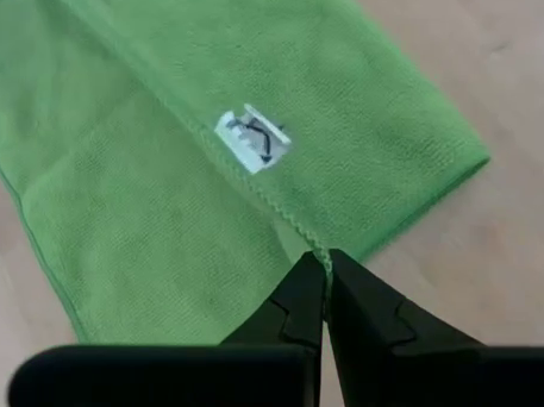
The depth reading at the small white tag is 19.0 cm.
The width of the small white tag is 2.3 cm.
